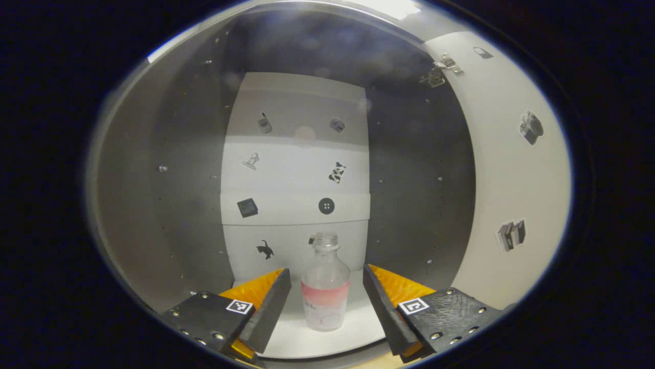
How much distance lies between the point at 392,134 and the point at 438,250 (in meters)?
0.295

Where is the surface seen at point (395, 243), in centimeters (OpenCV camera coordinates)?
(15.3, 14.2, 32.4)

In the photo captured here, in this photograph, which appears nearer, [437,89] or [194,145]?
[194,145]

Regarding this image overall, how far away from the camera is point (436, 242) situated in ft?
0.723

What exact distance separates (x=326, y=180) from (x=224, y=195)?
242 millimetres

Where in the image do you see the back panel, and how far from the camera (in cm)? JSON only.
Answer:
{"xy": [297, 169], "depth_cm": 37.0}

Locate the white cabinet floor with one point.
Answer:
[369,327]

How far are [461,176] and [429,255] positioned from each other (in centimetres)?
16.6

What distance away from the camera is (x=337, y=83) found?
0.408m

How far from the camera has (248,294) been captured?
0.086 meters

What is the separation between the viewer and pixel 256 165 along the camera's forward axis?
338mm

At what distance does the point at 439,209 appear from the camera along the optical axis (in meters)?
0.224

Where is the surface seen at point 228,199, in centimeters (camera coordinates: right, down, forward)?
(-21.4, 3.1, 31.1)

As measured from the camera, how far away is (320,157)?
0.391 m

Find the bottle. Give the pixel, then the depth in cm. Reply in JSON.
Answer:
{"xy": [325, 287], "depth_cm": 15.6}

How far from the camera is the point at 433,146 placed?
23.4 centimetres

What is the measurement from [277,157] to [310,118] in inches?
5.77

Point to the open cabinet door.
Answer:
[507,169]

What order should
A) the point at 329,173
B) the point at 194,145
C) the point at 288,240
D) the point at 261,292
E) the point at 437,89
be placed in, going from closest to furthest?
the point at 261,292
the point at 194,145
the point at 437,89
the point at 288,240
the point at 329,173

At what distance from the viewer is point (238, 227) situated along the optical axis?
31.7 cm

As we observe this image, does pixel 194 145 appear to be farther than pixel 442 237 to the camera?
No
